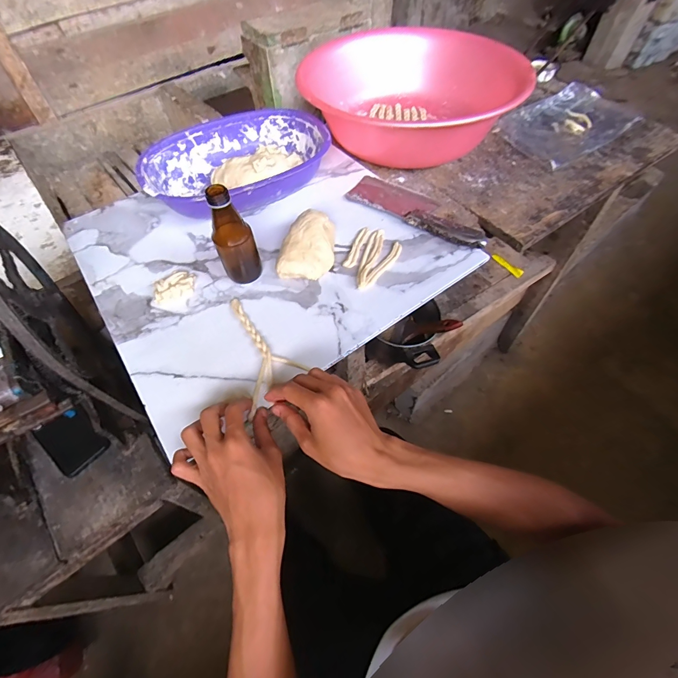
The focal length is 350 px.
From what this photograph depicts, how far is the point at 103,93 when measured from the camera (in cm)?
133.2

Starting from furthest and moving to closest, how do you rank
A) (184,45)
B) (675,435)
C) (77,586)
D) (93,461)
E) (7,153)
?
(184,45)
(675,435)
(7,153)
(77,586)
(93,461)

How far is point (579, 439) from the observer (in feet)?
4.30

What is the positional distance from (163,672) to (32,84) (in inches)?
72.16

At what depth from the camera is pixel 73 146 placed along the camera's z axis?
4.286 ft

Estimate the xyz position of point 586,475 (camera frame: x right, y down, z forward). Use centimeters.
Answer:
(87.6, 48.5, 125.3)

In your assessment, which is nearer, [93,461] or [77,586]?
[93,461]

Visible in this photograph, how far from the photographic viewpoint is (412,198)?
23.35 inches

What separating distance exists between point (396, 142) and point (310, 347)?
40.7 centimetres

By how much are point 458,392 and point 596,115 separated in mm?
891

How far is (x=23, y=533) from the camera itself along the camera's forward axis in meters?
0.54

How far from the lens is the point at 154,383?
42.3 cm

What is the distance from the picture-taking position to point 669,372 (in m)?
1.38

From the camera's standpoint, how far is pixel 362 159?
2.192 ft

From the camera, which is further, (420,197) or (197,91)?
(197,91)

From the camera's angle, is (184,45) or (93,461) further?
(184,45)

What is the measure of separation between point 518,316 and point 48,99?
5.944 feet

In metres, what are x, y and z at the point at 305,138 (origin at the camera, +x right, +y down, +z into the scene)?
(-0.060, -0.366, 0.646)

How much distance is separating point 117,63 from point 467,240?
61.45 inches

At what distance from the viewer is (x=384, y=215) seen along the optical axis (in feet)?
1.89

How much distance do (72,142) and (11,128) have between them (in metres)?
0.17

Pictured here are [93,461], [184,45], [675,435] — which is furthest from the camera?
[184,45]

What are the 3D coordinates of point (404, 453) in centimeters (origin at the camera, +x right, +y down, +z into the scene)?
(6.3, 11.1, 34.3)
